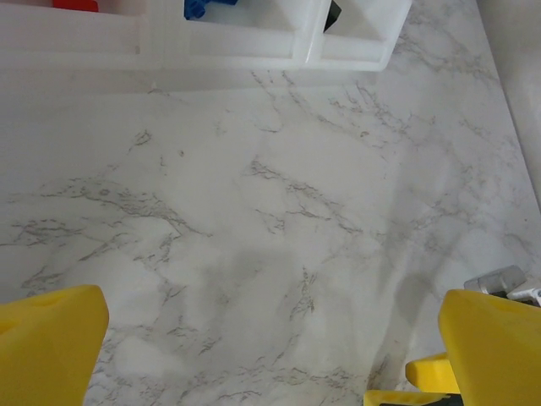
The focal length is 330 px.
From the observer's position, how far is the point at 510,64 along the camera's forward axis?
2.086 feet

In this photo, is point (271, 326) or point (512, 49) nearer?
point (271, 326)

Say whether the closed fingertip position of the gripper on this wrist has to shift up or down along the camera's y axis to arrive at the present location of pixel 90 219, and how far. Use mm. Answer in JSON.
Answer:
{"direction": "up", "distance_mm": 19}

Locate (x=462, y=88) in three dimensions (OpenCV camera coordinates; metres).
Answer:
(0.303, -0.177, 0.513)

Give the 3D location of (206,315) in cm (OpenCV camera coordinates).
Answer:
(-4.0, 7.2, 21.1)

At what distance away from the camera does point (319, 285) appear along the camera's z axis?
265 millimetres

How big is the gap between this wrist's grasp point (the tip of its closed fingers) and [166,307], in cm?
12.7

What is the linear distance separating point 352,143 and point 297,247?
0.433 feet

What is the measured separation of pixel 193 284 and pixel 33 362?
0.14 m

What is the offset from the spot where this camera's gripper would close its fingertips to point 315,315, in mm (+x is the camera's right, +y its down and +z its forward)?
(35, 58, 161)

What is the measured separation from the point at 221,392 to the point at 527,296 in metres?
0.18

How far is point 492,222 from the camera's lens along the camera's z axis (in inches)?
17.83

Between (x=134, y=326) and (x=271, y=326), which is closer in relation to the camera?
(x=134, y=326)

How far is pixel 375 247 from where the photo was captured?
312 millimetres

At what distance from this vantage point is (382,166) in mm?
350

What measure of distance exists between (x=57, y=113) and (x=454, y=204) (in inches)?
16.58

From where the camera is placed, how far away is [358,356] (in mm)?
268

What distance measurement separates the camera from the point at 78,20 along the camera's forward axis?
0.17m

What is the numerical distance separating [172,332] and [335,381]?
5.27 inches

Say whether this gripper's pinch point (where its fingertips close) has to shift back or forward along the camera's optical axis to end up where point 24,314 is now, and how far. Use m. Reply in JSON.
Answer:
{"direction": "back", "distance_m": 0.021}

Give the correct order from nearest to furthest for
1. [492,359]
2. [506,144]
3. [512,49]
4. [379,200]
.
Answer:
[492,359]
[379,200]
[506,144]
[512,49]

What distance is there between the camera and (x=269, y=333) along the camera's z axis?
23.1 centimetres

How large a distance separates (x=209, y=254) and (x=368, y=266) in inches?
6.04

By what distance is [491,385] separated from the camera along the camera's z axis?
0.07 meters

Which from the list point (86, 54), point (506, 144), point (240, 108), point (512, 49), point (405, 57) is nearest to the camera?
point (86, 54)

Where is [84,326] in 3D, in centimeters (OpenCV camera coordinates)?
(-4.8, 3.2, 8.5)

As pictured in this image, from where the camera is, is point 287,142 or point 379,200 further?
point 379,200
